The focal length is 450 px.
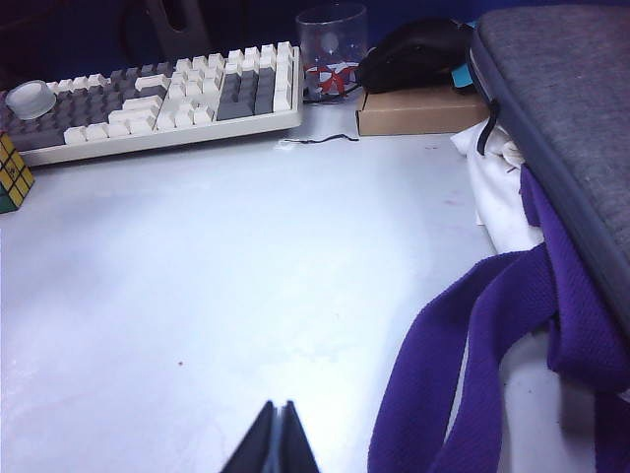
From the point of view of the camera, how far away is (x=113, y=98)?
0.51m

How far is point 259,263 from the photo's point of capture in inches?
13.02

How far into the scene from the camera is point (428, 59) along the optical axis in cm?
43.4

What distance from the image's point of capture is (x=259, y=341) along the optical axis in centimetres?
27.5

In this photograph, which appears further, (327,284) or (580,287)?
(327,284)

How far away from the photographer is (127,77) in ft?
1.74

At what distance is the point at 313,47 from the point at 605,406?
0.44 metres

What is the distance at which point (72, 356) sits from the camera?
0.29 meters

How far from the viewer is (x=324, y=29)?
48.9 centimetres

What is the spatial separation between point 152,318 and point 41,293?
10.3 cm

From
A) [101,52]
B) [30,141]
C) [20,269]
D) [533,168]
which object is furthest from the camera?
[101,52]

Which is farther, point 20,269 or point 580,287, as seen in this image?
point 20,269

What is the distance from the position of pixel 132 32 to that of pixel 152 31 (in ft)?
0.10

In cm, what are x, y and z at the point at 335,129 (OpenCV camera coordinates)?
(1.6, -11.4, 48.3)

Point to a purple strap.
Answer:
(464, 366)

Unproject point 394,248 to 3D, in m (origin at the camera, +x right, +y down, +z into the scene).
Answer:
(0.053, 0.010, 0.324)

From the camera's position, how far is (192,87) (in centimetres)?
49.7

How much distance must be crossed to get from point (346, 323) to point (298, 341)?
0.102 feet
